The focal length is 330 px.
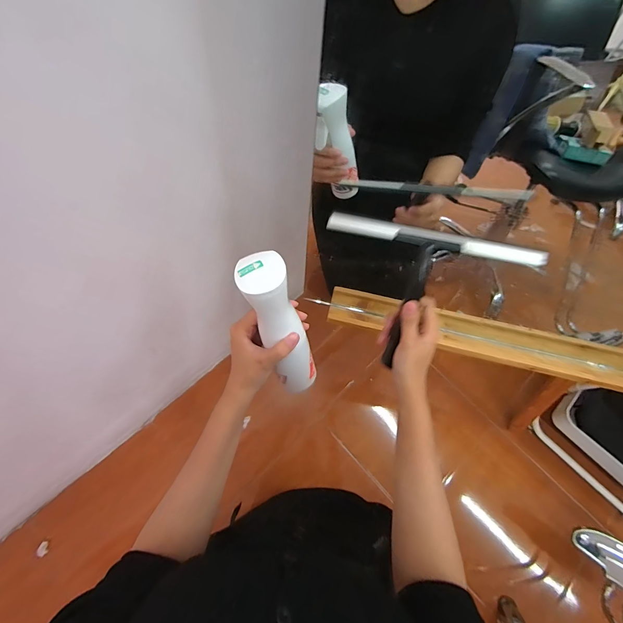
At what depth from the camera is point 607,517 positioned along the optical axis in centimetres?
99.2

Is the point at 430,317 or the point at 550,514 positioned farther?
the point at 550,514

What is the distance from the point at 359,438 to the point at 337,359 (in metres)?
0.29

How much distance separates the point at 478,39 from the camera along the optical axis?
24.69 inches

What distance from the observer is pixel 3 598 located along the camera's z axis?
0.87 meters

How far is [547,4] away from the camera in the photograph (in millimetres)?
1106

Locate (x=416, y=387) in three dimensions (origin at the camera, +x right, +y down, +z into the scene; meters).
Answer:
(0.134, 0.096, 0.417)

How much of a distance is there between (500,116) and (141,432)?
4.731 ft

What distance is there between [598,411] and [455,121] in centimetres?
87.0

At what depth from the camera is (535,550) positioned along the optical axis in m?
1.05

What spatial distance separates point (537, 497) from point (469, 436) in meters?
0.25

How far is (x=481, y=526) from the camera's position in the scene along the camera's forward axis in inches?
46.26

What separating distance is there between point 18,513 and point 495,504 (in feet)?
4.82

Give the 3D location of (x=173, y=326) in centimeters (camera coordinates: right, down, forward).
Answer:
(-32.1, 3.6, 76.1)

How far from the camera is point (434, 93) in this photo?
69.8 centimetres

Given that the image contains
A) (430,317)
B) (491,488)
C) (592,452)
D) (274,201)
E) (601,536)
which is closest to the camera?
(430,317)

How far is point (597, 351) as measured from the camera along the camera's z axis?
641mm

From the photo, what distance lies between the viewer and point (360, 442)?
113.8 cm

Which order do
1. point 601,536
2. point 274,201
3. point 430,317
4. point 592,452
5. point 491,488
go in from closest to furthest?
point 430,317, point 274,201, point 601,536, point 592,452, point 491,488

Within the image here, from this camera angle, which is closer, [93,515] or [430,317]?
[430,317]

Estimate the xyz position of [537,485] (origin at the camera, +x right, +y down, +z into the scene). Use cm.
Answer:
(72.6, 55.8, 105.5)

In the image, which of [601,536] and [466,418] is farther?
[466,418]

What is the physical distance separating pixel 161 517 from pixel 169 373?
60.7cm
